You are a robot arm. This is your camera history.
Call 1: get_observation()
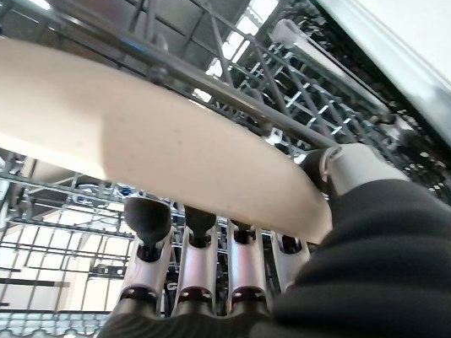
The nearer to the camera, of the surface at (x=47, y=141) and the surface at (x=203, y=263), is the surface at (x=47, y=141).
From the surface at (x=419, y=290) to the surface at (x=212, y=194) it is 4.9 centimeters.
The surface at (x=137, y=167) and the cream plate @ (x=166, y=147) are 0.9 centimeters apart.
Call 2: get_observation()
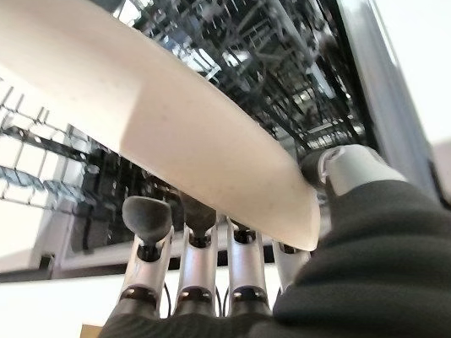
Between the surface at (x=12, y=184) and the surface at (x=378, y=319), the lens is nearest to the surface at (x=378, y=319).
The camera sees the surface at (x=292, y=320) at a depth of 5.3 centimeters.
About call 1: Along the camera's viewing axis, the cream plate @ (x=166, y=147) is 6.9 centimeters out.
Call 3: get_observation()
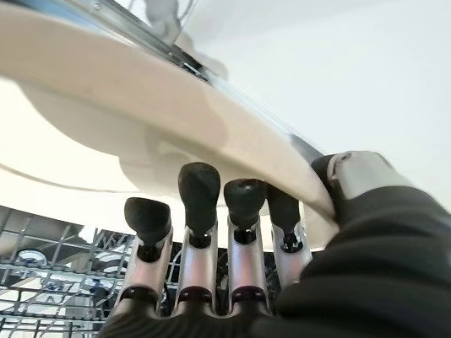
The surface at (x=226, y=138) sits 6.8 centimeters from the camera.
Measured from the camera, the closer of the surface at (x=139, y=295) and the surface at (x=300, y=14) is the surface at (x=139, y=295).
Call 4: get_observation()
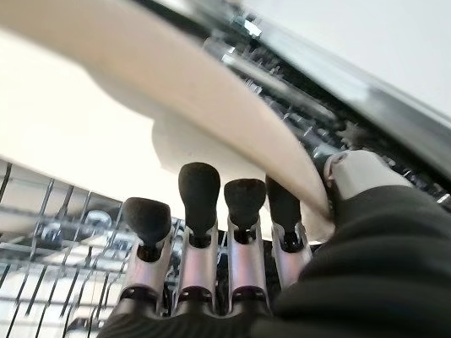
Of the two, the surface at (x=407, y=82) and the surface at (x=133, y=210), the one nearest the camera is the surface at (x=133, y=210).
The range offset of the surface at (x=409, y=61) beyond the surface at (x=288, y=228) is 7.7 centimeters.
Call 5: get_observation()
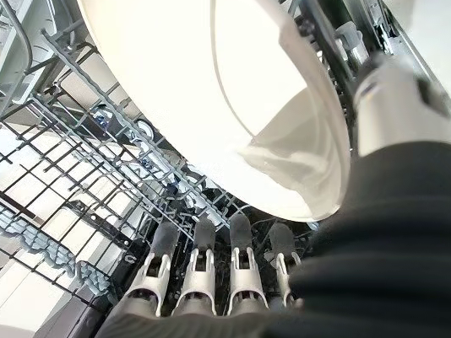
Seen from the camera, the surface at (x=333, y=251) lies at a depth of 5.9 centimeters.
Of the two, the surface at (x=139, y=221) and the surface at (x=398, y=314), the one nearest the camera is the surface at (x=398, y=314).
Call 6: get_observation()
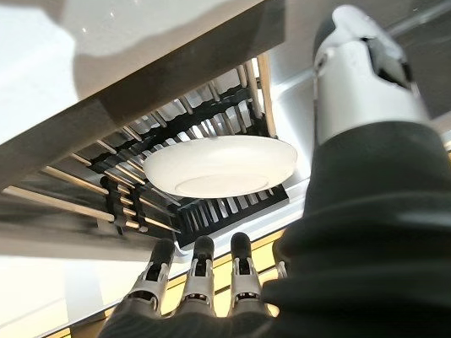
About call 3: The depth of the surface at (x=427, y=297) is 4.3 centimeters.
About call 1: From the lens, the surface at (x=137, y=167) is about 6.8 centimeters away.
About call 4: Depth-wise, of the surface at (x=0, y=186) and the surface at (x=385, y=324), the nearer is the surface at (x=385, y=324).
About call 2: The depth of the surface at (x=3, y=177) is 36.1 centimeters.
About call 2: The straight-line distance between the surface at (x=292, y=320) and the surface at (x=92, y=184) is 46.8 centimeters.
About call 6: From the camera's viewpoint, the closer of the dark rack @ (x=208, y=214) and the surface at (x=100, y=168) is the surface at (x=100, y=168).
